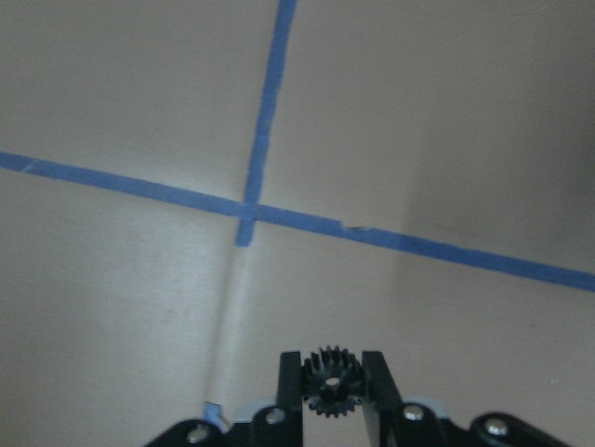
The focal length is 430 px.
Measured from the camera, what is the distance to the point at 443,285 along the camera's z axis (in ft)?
0.82

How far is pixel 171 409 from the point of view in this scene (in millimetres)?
274

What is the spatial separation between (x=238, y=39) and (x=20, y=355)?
0.24 meters

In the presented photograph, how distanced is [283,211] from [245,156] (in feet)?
0.13

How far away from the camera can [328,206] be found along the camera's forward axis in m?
0.25

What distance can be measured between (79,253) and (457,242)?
0.23 m

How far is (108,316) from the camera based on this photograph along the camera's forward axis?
27.1 centimetres

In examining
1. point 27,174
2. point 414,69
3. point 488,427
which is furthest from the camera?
point 27,174

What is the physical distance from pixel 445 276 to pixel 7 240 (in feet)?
0.89

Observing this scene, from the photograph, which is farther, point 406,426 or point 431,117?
point 431,117

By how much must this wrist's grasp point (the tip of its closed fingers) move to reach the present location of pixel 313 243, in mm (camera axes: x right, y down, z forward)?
(-3, -46, 95)

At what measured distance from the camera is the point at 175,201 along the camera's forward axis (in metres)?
0.26

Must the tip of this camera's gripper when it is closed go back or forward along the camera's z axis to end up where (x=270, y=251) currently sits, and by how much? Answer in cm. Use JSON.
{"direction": "forward", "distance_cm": 9.8}

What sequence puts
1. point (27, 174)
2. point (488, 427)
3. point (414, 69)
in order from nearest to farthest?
point (488, 427)
point (414, 69)
point (27, 174)

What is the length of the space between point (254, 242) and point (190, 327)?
0.220 ft

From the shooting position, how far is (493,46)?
23.6 centimetres

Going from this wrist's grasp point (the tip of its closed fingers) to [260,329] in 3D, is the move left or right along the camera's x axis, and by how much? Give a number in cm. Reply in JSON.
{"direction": "left", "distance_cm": 3.5}

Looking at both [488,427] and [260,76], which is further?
[260,76]

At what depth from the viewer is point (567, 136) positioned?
9.34 inches

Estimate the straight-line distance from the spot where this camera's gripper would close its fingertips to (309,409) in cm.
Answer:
4.8

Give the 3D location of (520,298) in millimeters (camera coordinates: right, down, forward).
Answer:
(127, 43, 248)

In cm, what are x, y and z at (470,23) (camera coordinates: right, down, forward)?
(9.4, -10.9, 23.6)

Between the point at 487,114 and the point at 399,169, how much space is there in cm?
5.7

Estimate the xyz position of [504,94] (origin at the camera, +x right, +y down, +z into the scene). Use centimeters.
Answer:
(11.3, -7.1, 23.8)

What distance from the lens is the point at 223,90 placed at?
0.825 ft

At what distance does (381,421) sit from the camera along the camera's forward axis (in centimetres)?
11.0
